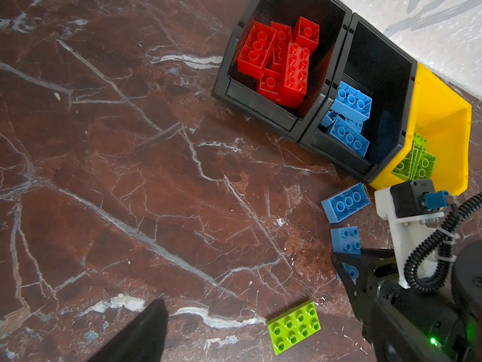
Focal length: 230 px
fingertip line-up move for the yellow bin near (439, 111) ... Right 0.29 metres and up 0.02 metres.
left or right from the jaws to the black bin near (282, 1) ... Right.
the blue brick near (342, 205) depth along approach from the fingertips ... 0.20 metres.
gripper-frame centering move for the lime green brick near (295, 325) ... Right 0.03 metres and down 0.17 metres.
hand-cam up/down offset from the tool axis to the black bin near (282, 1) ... Up 0.16 metres.
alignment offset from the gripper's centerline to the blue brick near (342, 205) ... Right 0.10 metres and down 0.08 metres.
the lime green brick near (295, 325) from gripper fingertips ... 0.21 metres.
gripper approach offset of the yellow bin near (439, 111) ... 0.33 metres.
